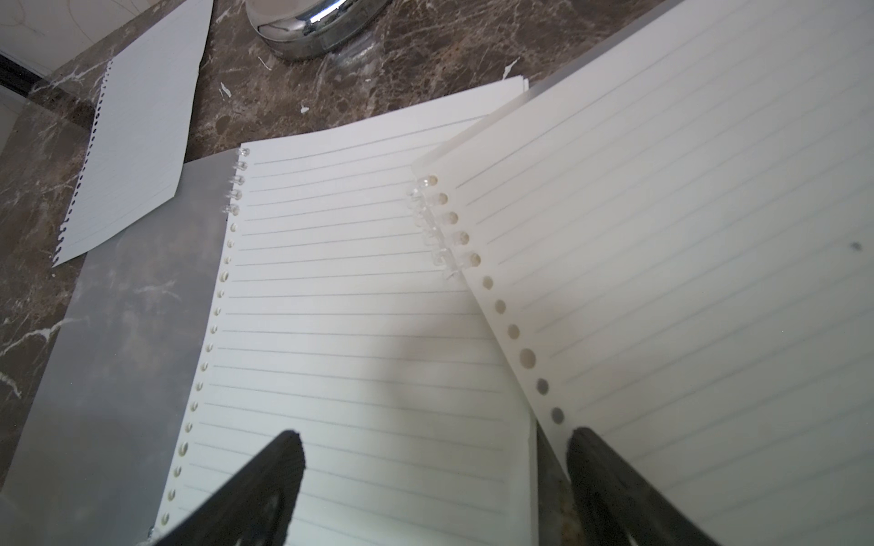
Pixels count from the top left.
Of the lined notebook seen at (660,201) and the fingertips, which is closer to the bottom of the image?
the fingertips
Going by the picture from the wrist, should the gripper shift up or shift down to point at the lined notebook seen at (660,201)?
up
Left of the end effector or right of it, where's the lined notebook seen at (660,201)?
right
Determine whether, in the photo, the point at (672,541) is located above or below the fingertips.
below
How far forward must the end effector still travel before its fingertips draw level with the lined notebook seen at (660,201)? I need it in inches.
roughly 1.9 in
